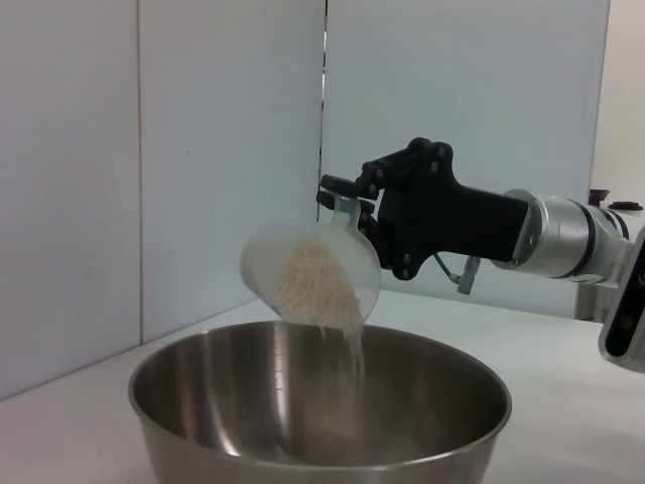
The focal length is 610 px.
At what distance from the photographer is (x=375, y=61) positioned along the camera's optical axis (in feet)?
3.209

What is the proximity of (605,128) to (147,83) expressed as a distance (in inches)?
99.67

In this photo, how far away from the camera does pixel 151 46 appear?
64.1cm

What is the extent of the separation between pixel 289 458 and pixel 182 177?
371 millimetres

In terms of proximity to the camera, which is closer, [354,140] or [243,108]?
[243,108]

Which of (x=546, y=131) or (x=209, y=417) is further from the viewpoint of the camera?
(x=546, y=131)

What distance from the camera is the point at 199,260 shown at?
74.1 centimetres

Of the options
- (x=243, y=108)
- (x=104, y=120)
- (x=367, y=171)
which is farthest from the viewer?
(x=243, y=108)

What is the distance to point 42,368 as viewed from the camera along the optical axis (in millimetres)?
549

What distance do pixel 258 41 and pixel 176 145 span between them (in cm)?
22.6

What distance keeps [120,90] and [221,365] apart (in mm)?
315

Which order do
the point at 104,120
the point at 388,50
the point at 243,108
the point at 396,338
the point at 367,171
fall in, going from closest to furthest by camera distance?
the point at 367,171, the point at 396,338, the point at 104,120, the point at 243,108, the point at 388,50

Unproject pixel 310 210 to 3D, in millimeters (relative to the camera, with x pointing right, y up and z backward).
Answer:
(-8, 57, -1009)

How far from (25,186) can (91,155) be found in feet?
0.253

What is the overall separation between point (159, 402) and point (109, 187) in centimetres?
29.4

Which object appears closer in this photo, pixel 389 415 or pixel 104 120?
pixel 389 415

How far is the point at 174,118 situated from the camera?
2.239 feet

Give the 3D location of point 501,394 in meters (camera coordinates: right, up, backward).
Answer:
(0.111, -0.090, -0.369)

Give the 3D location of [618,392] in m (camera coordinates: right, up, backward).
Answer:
(0.289, -0.142, -0.593)

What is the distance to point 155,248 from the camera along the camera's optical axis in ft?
2.194

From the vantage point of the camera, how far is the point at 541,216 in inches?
16.92

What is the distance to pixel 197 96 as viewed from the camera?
0.715m

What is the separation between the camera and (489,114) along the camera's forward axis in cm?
90.3
